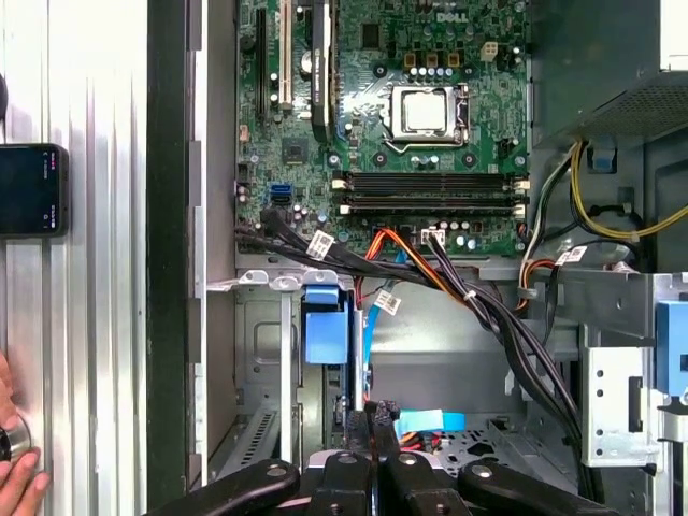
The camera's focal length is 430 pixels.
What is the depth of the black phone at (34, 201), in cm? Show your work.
Physical size ≈ 8.0 cm
Opposite edges: (34, 143), (34, 237)
Apparent size = 237 - 143 = 94 px
Depth = focal length · physical size / apparent size = 430 · 8.0 / 94 = 36.6 cm
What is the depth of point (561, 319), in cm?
36.5
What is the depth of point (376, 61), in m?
0.357
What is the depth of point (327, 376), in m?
0.221
